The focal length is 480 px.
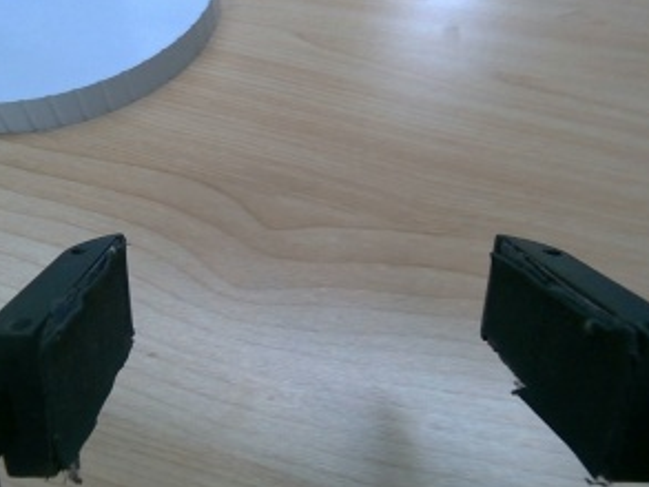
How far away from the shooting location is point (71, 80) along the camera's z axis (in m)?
0.177

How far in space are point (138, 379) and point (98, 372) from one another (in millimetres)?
61

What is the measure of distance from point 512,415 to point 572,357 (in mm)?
72

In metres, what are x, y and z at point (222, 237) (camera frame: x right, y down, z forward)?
(-0.035, -0.002, 0.162)

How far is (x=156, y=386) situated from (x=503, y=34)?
218mm

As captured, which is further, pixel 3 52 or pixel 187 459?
pixel 3 52

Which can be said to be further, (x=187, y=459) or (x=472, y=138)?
(x=472, y=138)

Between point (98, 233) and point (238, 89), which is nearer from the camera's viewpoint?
point (98, 233)

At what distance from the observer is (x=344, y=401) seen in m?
0.137

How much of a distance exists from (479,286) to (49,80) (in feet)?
0.576

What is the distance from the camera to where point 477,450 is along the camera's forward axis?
0.442ft

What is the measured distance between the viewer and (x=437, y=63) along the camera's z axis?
0.726 feet

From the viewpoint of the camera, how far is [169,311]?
0.478 feet

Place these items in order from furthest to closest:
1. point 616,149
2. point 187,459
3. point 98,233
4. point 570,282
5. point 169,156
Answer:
point 616,149, point 169,156, point 98,233, point 187,459, point 570,282

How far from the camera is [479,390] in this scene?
0.144 metres

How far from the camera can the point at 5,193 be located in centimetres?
16.3

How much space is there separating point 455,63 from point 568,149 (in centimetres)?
6.2

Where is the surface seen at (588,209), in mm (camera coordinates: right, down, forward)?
(93, -12, 184)

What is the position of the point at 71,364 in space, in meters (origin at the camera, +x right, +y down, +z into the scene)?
(-0.038, 0.018, 0.068)

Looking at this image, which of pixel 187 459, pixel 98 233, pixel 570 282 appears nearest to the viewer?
pixel 570 282

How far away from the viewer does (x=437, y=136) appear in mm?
197

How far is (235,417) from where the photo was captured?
132mm

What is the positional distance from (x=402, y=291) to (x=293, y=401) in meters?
0.050
